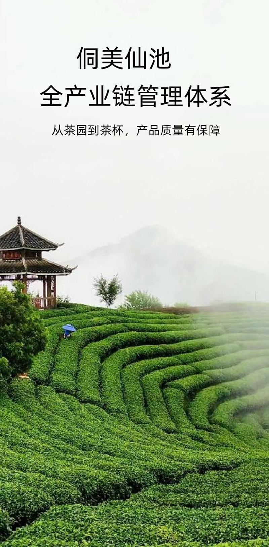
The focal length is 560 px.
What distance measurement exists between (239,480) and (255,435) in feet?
29.6

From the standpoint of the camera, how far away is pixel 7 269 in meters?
30.3

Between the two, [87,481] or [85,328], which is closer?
[87,481]

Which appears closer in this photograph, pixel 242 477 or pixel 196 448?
pixel 242 477

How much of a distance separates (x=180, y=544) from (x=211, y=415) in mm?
14908

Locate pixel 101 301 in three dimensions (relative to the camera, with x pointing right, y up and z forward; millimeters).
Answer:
(-2799, -2330, 47375)

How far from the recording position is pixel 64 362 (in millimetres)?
23750

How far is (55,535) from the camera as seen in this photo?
28.0 feet

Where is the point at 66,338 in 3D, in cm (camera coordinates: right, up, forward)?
(-324, -306, 2653)

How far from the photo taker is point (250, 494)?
1174 centimetres

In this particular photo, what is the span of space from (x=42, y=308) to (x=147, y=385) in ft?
35.1

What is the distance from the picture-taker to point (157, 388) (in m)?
23.0

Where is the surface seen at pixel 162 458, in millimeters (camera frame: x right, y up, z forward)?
(730, -4801, 14578)

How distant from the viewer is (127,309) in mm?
36719

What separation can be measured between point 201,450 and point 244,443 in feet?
12.0

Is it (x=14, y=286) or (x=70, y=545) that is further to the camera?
(x=14, y=286)

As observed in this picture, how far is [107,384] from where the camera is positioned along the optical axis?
22.3 m

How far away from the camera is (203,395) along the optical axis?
2386 centimetres

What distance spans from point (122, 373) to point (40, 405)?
6.17m

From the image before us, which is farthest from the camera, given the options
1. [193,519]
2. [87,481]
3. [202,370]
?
[202,370]

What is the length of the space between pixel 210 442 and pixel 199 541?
10.6 metres

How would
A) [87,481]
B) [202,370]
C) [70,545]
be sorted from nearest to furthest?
1. [70,545]
2. [87,481]
3. [202,370]

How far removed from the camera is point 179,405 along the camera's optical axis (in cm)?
2242
